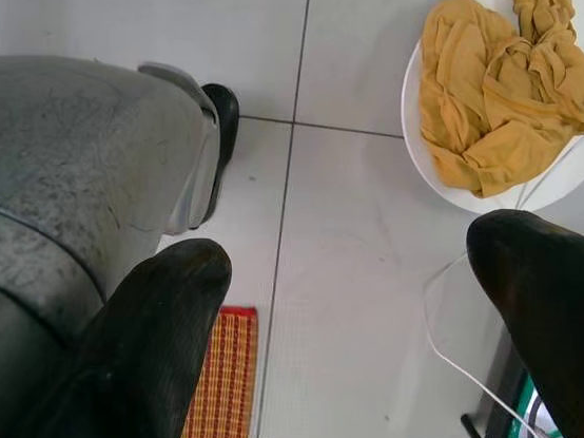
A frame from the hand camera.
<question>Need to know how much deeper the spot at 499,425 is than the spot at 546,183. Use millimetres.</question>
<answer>138</answer>
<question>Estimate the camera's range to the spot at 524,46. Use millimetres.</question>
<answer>443</answer>
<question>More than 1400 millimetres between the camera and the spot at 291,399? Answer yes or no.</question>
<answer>no</answer>
